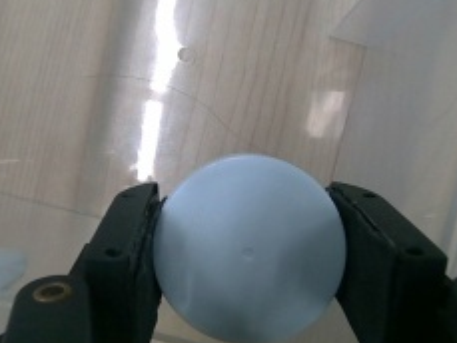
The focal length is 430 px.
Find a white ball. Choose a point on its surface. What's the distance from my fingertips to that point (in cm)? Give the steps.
Where the fingertips would meet: pixel (236, 222), depth ~ 11.4 cm
White ball: pixel (250, 240), depth ~ 8.0 cm
Forward = object depth - fingertip depth = 8.0 - 11.4 = -3.4 cm
Right of the fingertips ~ 0.0 cm
Down from the fingertips ~ 0.1 cm
Distance = sqrt(forward**2 + right**2 + down**2) = sqrt((-3.4)**2 + 0.0**2 + 0.1**2) = 3.4 cm
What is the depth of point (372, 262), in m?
0.08
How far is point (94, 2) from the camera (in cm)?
17.1
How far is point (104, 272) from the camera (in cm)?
7.2
